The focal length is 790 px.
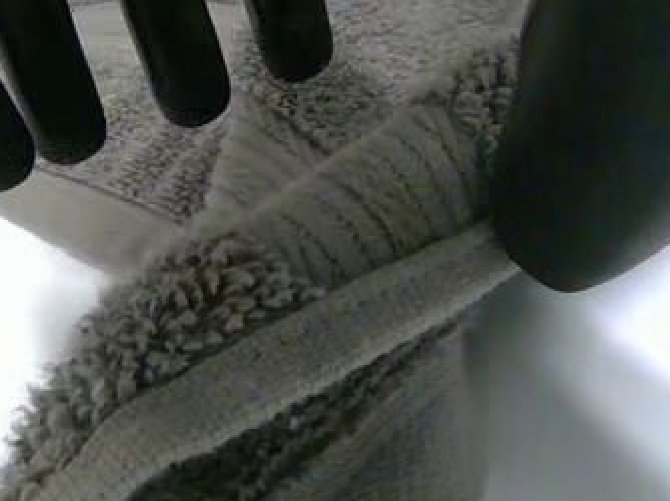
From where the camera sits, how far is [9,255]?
226 millimetres

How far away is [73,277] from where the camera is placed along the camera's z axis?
0.207 meters

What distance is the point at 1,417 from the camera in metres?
0.182

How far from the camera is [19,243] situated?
8.94 inches

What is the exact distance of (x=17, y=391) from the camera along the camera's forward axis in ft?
0.608

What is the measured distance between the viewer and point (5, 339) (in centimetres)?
20.2

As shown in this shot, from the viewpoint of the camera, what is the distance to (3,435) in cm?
17.7
